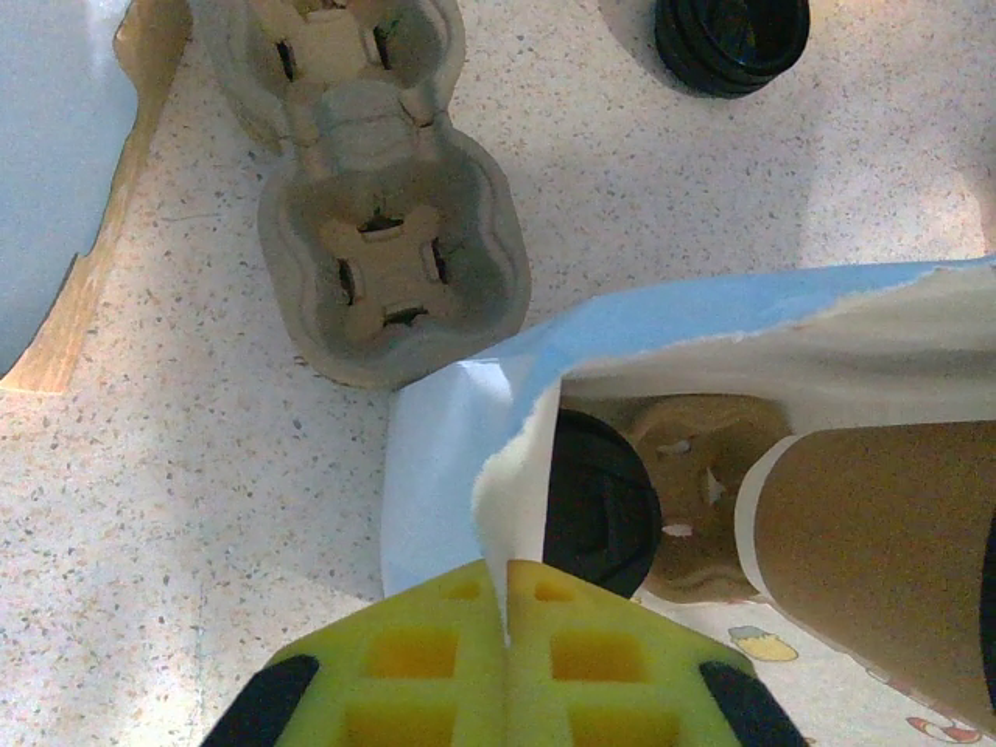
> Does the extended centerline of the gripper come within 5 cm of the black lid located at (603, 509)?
No
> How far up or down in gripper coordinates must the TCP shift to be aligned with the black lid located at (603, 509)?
Down by 8.1 cm
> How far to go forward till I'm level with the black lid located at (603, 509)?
Approx. 11.8 cm
